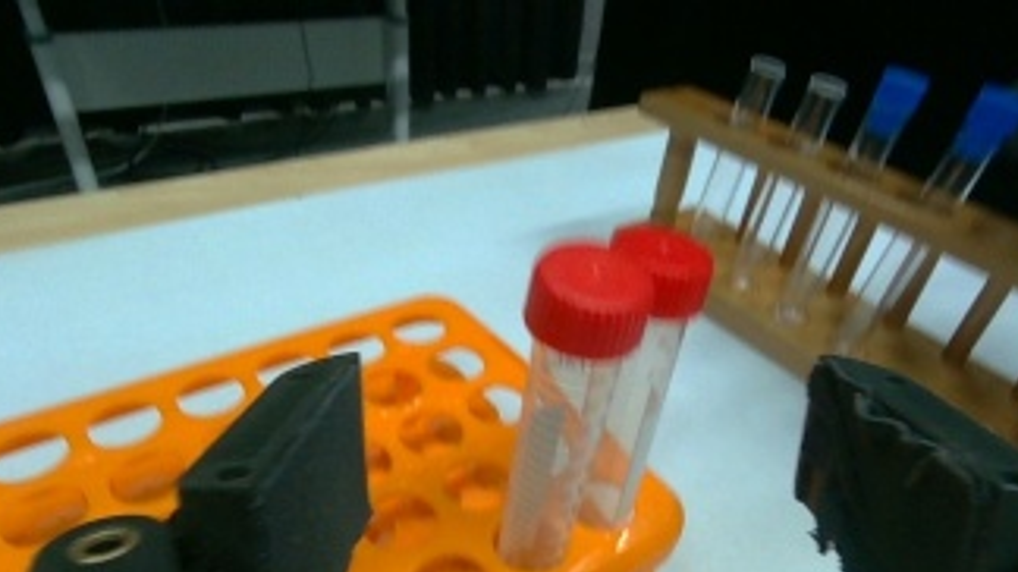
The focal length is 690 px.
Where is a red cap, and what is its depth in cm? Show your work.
Position in the image: (589, 297)
Edges: (533, 282), (646, 319)
Apparent span = √((646 - 533)² + (319 - 282)²) = 119 px
Real span ≈ 1.9 cm
Depth = focal length × real span / apparent span = 690 × 1.9 / 119 = 11.0 cm
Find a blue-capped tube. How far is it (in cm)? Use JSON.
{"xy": [893, 284], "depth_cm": 29.0}
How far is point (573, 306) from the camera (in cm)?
10.6
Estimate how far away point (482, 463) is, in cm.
18.3
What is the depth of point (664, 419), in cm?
27.4
